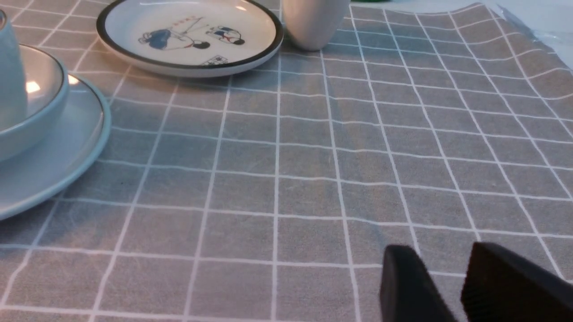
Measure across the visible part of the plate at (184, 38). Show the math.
Physical size ≈ 17.7 cm
Edge pixels: (100, 38), (283, 38)
Size in the image = 283 - 100 = 183 px
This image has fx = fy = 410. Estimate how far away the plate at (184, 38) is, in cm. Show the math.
Depth = focal length · physical size / size in the image = 410 · 17.7 / 183 = 39.7 cm
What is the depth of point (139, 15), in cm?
45.4
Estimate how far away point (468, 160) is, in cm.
35.1
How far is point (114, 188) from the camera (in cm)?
28.2
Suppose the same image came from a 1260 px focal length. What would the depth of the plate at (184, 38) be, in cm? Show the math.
Depth = focal length · physical size / size in the image = 1260 · 17.7 / 183 = 121.9 cm
